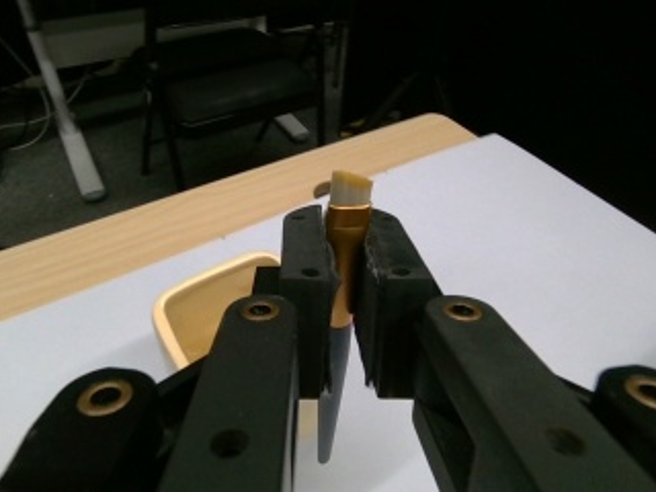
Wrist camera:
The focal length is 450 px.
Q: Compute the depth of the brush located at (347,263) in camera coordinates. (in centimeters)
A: 10.4 cm
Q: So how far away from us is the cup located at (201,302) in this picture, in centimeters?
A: 25.7 cm
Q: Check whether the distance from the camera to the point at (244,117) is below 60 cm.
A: no
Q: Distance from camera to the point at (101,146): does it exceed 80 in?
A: no
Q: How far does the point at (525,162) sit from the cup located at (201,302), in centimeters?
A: 45.6 cm
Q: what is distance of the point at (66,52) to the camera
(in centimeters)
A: 132.0 cm
